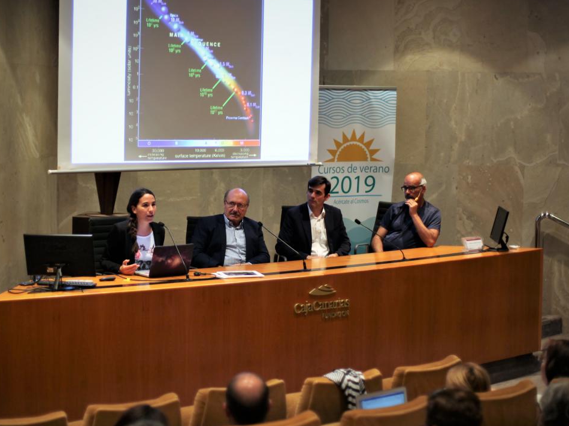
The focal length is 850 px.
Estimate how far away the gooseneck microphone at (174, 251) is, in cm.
473.0
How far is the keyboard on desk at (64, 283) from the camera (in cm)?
444.5
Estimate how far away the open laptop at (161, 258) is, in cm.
468.4
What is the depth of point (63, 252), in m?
4.398
